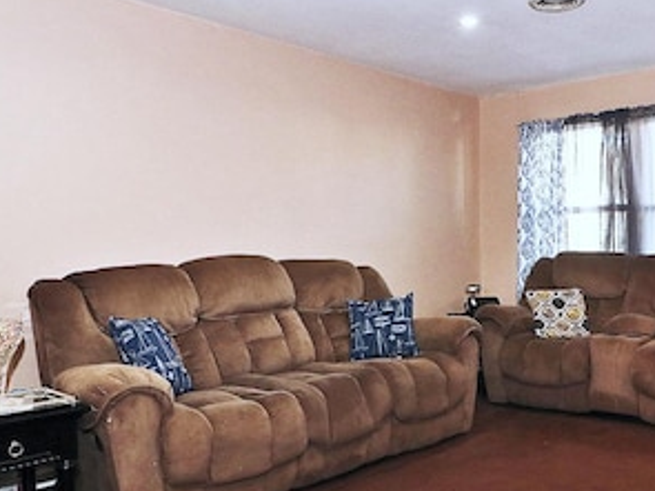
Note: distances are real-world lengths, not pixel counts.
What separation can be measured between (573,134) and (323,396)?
3321 millimetres

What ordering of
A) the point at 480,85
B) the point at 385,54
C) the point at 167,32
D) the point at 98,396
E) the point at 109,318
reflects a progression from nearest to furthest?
the point at 98,396 < the point at 109,318 < the point at 167,32 < the point at 385,54 < the point at 480,85

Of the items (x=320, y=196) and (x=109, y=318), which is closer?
(x=109, y=318)

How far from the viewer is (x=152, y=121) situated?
162 inches

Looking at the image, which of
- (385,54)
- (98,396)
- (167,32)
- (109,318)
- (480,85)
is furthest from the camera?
(480,85)

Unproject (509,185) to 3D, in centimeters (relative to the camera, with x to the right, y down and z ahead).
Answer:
(152, -49, 616)

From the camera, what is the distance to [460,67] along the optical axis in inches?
209

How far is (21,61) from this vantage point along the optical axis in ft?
11.9

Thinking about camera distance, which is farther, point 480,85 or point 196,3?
point 480,85

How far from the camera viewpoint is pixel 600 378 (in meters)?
4.55

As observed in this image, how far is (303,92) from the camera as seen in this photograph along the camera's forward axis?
489 centimetres

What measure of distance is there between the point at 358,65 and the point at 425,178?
104cm

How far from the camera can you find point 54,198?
3724mm

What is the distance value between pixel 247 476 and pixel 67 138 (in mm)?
1816

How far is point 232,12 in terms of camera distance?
417 centimetres

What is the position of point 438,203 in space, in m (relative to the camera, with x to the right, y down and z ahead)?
(0.89, -0.33, 5.91)

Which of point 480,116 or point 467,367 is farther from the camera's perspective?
point 480,116

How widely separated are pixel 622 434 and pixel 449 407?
1.07 meters

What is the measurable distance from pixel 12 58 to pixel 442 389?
2.61 metres

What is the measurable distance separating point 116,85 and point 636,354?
3280 mm

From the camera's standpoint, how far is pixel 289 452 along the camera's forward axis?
3.24 metres

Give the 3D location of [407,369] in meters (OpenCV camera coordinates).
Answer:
(0.43, 0.66, 3.93)

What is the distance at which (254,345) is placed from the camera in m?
4.03
